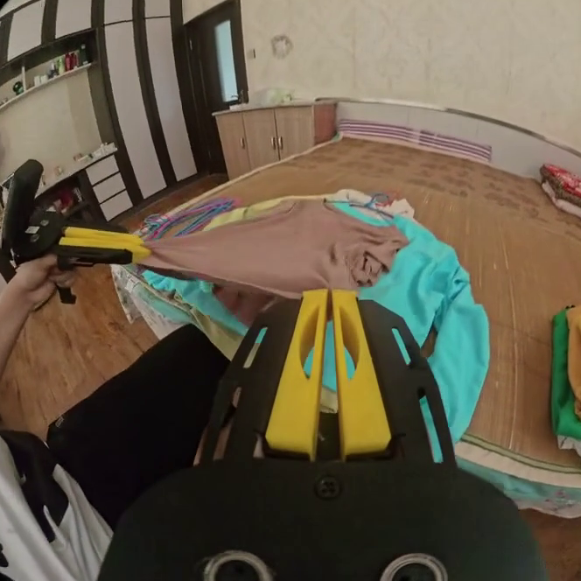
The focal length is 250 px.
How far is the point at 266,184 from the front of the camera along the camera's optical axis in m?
1.165

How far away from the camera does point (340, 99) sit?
1.780m

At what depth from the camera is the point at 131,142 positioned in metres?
2.345

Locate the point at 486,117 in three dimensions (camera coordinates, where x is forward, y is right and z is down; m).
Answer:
(1.187, 1.409, -1.329)

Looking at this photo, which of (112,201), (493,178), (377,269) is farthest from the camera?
(112,201)

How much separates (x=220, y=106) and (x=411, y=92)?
2.279 meters

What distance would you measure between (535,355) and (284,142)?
226.0cm

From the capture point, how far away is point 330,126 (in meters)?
1.898

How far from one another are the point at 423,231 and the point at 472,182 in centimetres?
89.5

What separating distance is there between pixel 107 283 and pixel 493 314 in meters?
2.508

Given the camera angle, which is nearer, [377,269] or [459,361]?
[459,361]

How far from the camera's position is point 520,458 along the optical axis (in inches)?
9.14

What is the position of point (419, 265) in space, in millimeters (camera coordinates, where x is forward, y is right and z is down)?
(527, 302, -61)

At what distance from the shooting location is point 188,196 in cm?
285.8

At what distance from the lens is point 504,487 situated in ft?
0.725

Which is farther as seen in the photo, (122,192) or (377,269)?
(122,192)

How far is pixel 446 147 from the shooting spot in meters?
1.498

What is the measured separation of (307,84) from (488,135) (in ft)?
5.424

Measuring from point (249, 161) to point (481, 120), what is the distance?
2135 millimetres

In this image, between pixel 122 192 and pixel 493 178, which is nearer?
pixel 493 178

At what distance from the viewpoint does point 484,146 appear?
4.323 ft

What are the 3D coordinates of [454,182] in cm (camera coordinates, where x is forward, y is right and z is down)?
(108.6, 88.2, -60.8)

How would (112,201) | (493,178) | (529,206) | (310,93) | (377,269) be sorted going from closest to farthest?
(377,269)
(529,206)
(493,178)
(310,93)
(112,201)
